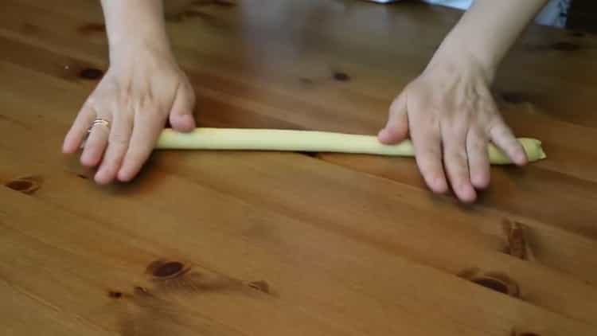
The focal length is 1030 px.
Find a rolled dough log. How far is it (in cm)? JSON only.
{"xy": [311, 143], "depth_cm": 126.2}
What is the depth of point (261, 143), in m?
1.264
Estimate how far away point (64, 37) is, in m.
1.538
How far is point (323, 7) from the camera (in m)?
1.641
